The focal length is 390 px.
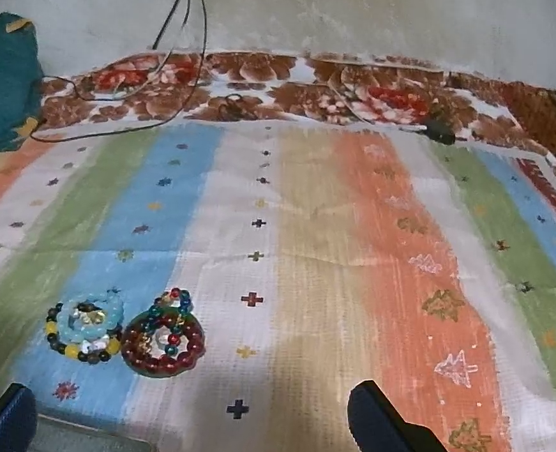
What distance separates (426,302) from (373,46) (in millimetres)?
803

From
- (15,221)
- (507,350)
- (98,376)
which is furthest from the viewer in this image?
(15,221)

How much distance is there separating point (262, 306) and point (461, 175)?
0.45 m

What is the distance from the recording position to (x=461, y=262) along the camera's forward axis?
1.383 feet

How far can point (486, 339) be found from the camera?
0.33m

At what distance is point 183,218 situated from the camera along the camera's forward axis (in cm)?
46.5

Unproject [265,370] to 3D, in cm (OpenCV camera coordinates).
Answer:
(-0.8, 11.1, 29.1)

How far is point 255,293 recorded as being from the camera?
14.23 inches

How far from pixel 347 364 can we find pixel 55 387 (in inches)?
9.48

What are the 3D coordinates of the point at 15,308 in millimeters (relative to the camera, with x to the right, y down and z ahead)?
(-263, 77, 325)

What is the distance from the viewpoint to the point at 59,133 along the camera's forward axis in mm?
731

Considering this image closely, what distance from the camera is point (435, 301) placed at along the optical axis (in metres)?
0.36

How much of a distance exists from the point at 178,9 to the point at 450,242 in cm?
86.8

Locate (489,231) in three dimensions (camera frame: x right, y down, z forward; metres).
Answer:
(0.295, -0.003, 0.487)

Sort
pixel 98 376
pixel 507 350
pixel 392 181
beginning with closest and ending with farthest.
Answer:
pixel 98 376, pixel 507 350, pixel 392 181

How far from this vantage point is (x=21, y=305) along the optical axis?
329 millimetres

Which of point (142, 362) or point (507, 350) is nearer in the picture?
point (142, 362)

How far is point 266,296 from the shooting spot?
14.12 inches

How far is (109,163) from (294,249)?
363mm

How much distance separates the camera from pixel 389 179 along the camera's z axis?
1.871 ft

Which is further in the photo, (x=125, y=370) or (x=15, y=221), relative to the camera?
(x=15, y=221)

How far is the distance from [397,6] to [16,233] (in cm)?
99.0

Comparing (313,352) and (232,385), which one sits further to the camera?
(313,352)
